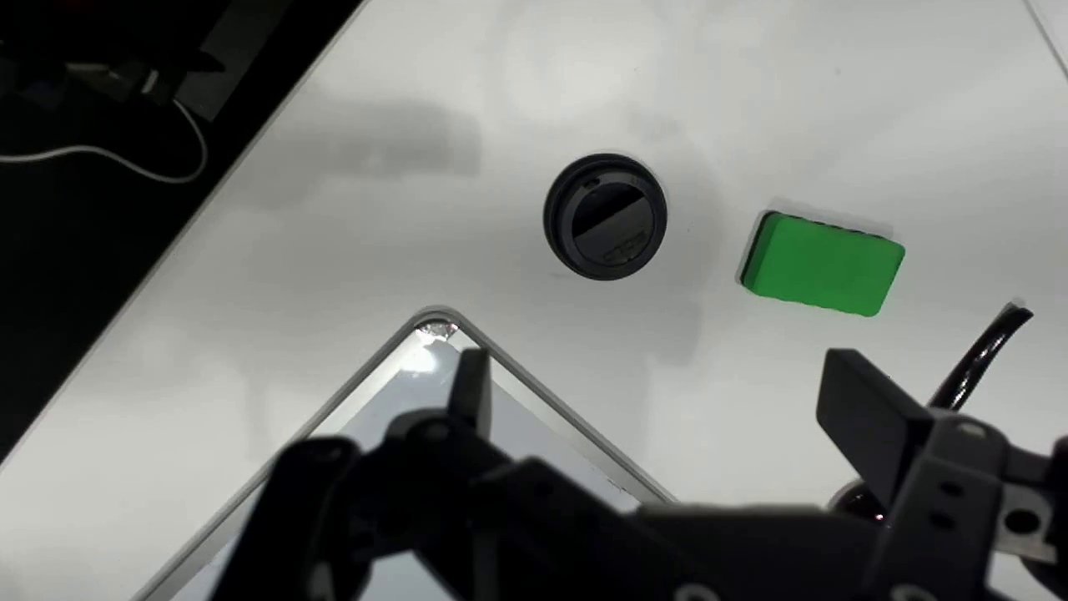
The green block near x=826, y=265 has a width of 55 millimeters.
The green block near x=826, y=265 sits 411 millimeters from the camera.
